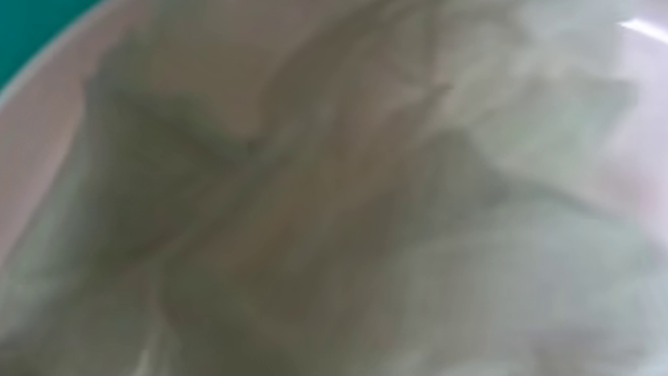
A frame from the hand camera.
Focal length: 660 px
### Let me know the depth of the point at (x=352, y=165).
roughly 0.113 m

### Looking at this photo, what's the depth of the point at (x=74, y=273)?
roughly 0.109 m

### How far is the point at (x=417, y=253) from me, looking through this camera?
roughly 0.115 m

### How far off is the point at (x=206, y=332) from whoever took this picture?
roughly 0.112 m

### What depth does the camera see the point at (x=565, y=165) at?
roughly 0.117 m

### Let me know the depth of the point at (x=496, y=165).
roughly 0.115 m

### How much distance separates the camera from the point at (x=579, y=169)?
roughly 0.118 m

